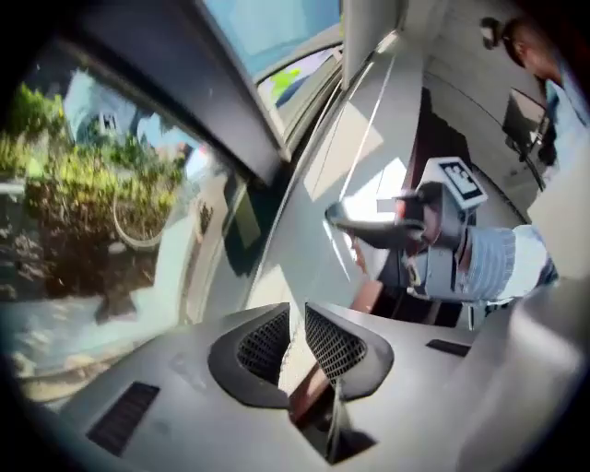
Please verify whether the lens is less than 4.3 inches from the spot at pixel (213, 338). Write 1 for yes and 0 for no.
1
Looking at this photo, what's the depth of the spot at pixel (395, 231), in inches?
Around 4.6 inches.
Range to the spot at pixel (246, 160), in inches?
About 8.9 inches from the camera.
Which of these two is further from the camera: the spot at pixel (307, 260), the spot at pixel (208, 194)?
The spot at pixel (208, 194).
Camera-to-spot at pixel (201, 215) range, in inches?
15.5 inches or so.
